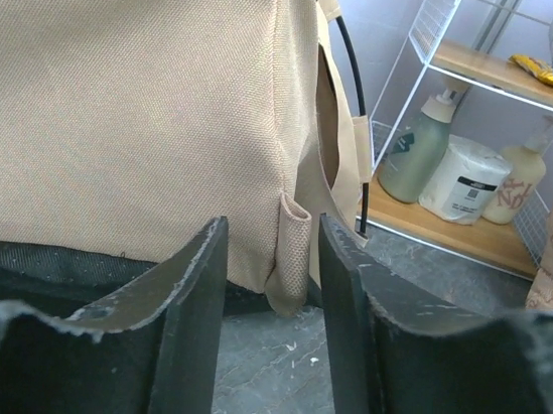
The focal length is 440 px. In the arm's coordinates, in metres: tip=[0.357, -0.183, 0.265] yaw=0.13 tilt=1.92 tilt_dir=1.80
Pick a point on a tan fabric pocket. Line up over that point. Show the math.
Tan fabric pocket: at (288, 277)
Going straight down, the gripper lands at: (269, 239)
Offset right in the picture ≈ 0.010 m
Offset up in the picture ≈ -0.006 m
Picture right, in the arm's axes = (cos(yaw), sin(yaw)) = (cos(0.13), sin(0.13)) = (0.992, 0.130)
Picture up, in the arm's axes = (-sin(yaw), cos(yaw)) = (-0.130, 0.992)
Move = offset right · picture right + offset up · picture up = 0.010 · (0.992, 0.130) + (-0.006) · (-0.130, 0.992) = (0.011, -0.005) m
Target = tip + move = (0.357, -0.183) + (0.011, -0.005) = (0.368, -0.188) m
Distance to move = √(0.011² + (-0.005)²) = 0.012 m
Lined up already (within 0.02 m)? 0.012 < 0.02, so yes
